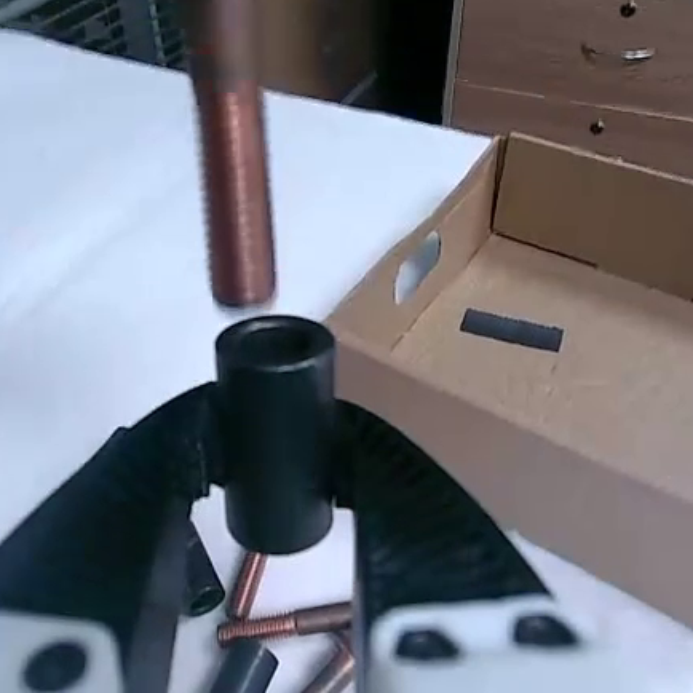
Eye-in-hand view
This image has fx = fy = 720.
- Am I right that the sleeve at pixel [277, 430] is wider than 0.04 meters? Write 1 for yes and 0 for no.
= 0
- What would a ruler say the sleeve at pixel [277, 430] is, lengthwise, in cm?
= 4.4
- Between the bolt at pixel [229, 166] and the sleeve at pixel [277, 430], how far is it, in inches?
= 1.8
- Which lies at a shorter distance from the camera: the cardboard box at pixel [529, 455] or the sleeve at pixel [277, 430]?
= sleeve
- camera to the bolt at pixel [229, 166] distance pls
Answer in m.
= 0.104
